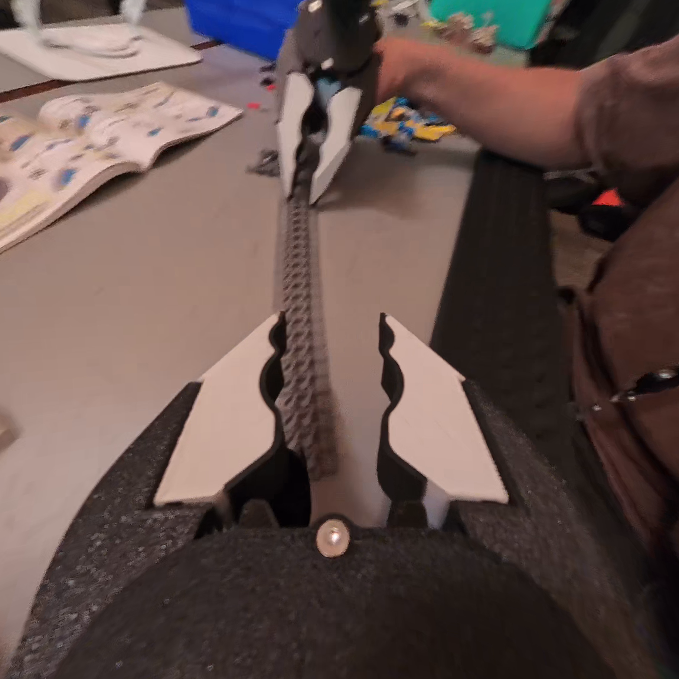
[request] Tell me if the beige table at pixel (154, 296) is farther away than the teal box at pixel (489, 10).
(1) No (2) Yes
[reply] 1
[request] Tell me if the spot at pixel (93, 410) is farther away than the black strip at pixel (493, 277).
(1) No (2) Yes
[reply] 1
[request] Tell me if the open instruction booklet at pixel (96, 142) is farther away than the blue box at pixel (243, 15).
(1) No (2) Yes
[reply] 1
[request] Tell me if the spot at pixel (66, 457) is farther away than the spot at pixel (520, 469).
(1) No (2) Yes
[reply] 2
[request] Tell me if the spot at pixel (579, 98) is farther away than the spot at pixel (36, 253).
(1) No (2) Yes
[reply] 2
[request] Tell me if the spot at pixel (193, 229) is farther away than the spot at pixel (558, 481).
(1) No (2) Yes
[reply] 2
